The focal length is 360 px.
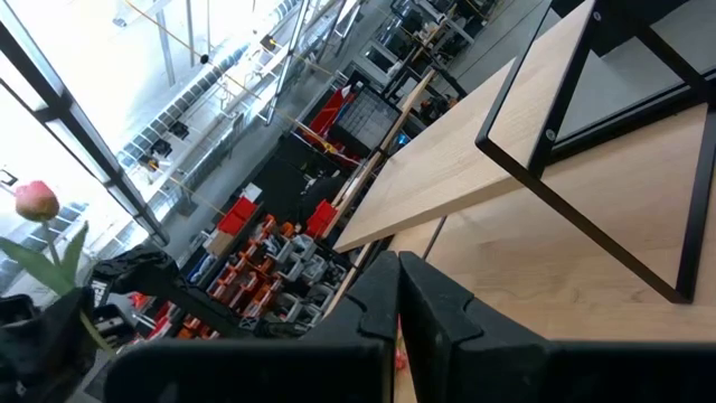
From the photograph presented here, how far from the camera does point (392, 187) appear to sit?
1.613ft

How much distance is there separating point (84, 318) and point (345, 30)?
4071mm

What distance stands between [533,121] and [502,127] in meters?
0.043

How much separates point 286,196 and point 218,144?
2.793ft

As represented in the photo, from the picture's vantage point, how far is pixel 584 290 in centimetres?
31.5

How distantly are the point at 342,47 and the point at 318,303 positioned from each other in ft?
9.291

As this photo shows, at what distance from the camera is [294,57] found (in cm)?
384.2

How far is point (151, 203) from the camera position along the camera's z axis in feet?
11.314

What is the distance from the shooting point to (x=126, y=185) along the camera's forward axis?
296.1cm

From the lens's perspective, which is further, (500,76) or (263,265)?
(263,265)

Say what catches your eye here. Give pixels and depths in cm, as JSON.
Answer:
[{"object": "blossom", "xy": [36, 200], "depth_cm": 37.6}]

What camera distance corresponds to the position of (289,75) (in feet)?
12.835

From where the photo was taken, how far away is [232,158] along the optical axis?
3742mm

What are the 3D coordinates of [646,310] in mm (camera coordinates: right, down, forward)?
(206, 77, 259)

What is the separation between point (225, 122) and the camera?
144.50 inches

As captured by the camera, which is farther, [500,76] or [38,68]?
[38,68]

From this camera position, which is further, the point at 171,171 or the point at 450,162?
the point at 171,171

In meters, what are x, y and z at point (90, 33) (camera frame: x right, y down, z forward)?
(-1.743, -1.102, 2.331)
